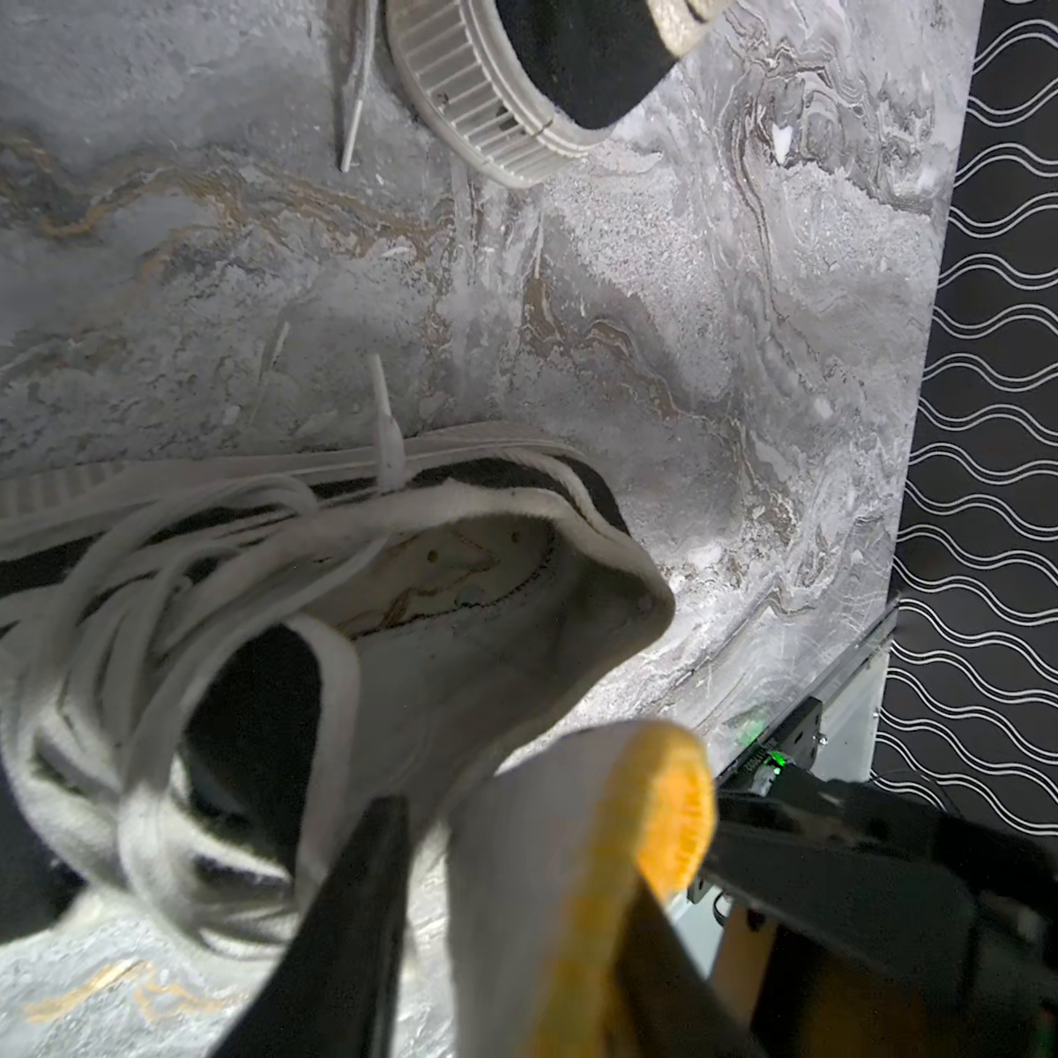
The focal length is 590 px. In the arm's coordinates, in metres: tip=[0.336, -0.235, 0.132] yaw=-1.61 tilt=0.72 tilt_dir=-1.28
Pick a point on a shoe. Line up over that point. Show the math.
Shoe: at (106, 677)
Going straight down, the gripper lands at: (245, 597)
Offset right in the image ≈ -0.043 m
Offset up in the image ≈ 0.021 m (as if seen from straight overhead; perspective puts the point's pixel below the landing spot)
Image right, in the arm's axes = (cos(yaw), sin(yaw)) = (cos(-1.61), sin(-1.61)) = (-0.039, -0.999)
Image up, in the arm's axes = (-sin(yaw), cos(yaw)) = (0.999, -0.039)
Move = offset right × image right + offset up × image up = -0.043 × (-0.039, -0.999) + 0.021 × (0.999, -0.039) = (0.023, 0.042) m
New position = tip + move = (0.336, -0.235) + (0.023, 0.042) = (0.359, -0.193) m
Length of the move = √(0.023² + 0.042²) = 0.048 m
Lined up before moving (within 0.02 m)? 0.048 ≥ 0.02, so no
